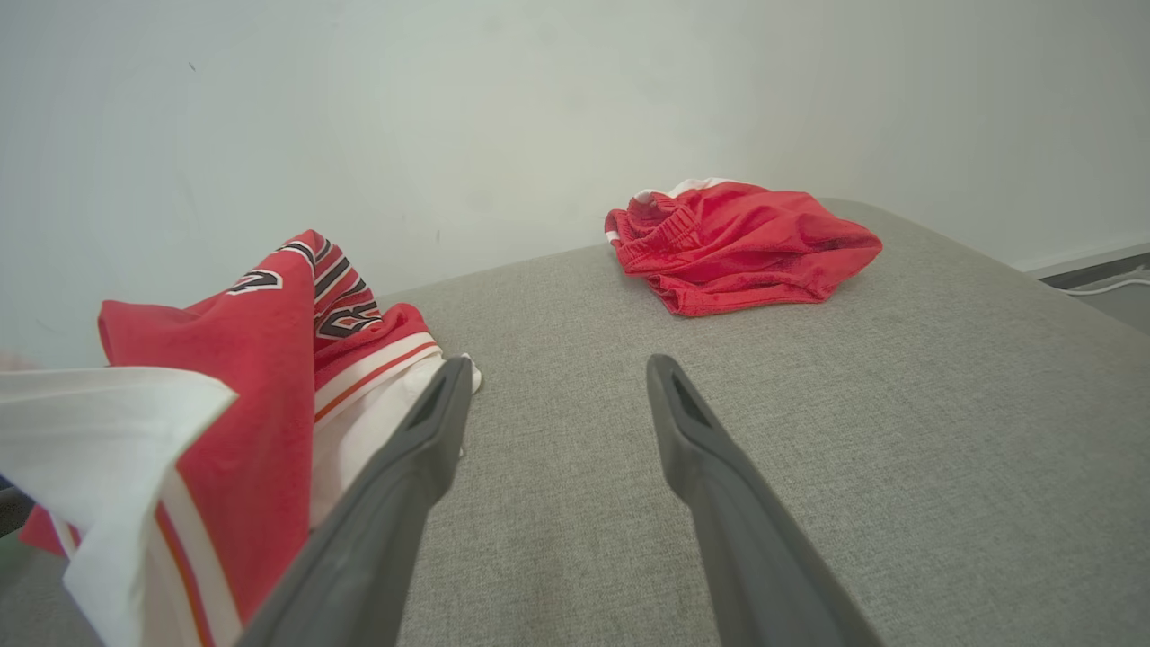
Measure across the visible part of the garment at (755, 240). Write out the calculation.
True size ~ 15.2 cm
Endpoints: (617, 256), (865, 228)
Apparent size = sqrt((865 - 617)**2 + (256 - 228)**2) = 250 px
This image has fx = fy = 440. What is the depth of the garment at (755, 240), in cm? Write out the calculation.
Distance = focal length * true size / apparent size = 440 * 15.2 / 250 = 26.8 cm
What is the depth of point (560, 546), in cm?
17.1
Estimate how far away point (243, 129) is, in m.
0.47
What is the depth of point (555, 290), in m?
0.34
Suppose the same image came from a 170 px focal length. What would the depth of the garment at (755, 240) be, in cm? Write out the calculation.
Distance = focal length * true size / apparent size = 170 * 15.2 / 250 = 10.3 cm
